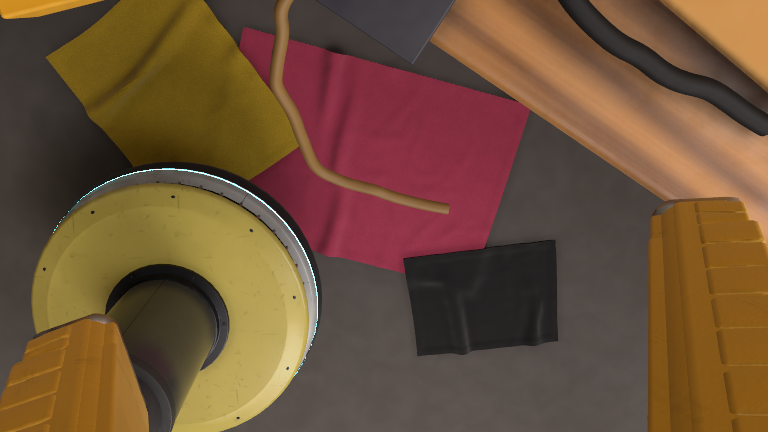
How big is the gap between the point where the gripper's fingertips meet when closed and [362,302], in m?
1.269

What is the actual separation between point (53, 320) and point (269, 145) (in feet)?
1.548

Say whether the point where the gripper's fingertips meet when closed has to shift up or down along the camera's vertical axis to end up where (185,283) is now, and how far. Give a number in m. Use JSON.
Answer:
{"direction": "down", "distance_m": 0.082}

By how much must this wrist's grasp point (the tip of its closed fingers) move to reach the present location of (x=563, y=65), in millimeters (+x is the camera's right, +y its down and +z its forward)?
(130, -133, 354)

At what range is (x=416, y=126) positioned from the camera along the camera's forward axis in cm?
131.6

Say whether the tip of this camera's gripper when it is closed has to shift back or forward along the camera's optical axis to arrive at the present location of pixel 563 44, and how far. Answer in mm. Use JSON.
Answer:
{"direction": "forward", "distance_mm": 350}

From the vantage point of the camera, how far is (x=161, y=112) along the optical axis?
51.55 inches

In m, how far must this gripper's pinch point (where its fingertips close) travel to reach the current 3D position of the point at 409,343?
1.309

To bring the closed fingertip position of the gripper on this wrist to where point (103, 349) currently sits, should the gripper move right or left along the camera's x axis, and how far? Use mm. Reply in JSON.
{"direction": "left", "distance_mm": 59}

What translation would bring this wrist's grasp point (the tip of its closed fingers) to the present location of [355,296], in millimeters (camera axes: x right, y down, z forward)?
(-58, 138, 1256)

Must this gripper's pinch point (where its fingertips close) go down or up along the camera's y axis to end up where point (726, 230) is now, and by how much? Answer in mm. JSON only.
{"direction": "up", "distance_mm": 20}

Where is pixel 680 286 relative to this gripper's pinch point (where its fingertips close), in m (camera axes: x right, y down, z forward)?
(0.048, -0.011, -0.049)

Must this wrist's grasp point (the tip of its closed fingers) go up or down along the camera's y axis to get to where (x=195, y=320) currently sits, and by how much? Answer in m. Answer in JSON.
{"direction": "down", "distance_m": 0.132}

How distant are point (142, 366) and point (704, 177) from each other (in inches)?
26.35

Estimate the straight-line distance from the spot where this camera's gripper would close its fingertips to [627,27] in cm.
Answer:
41.9

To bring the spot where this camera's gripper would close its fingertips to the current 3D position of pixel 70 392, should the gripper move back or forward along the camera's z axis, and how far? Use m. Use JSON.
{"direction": "back", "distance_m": 0.040}

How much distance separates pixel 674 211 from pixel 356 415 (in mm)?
1424

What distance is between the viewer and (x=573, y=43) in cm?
51.6

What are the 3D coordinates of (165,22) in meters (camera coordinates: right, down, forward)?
(-0.387, -0.343, 1.261)

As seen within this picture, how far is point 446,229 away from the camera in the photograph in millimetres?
1376
